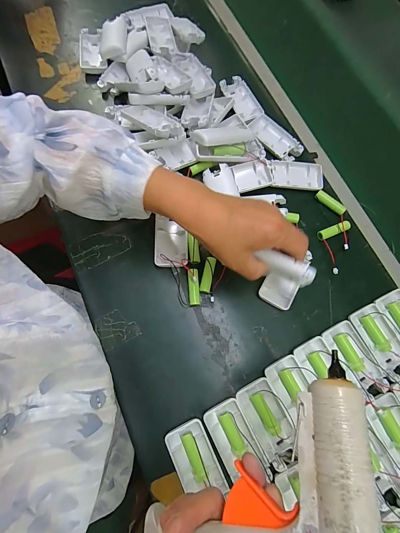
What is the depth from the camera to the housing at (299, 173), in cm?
43.0
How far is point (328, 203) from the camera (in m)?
0.413
